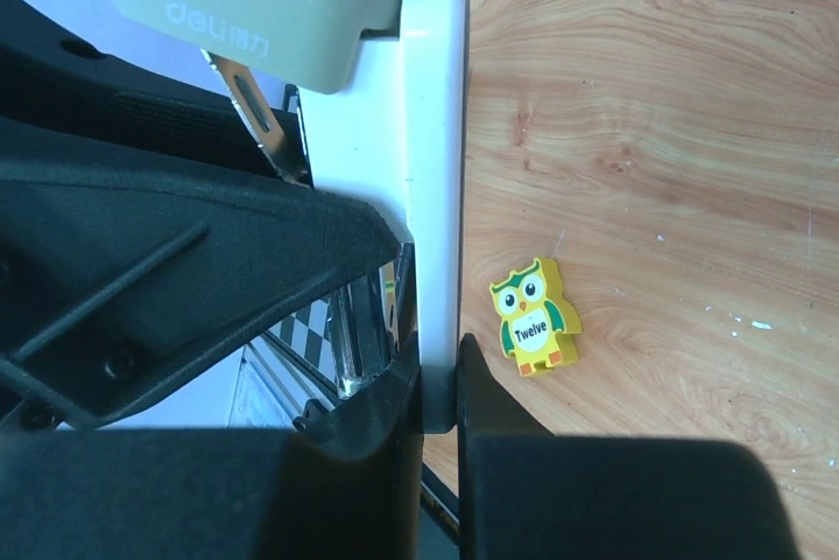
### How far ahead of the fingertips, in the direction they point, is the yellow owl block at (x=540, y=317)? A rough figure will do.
11 cm

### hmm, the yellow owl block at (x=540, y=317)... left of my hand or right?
right

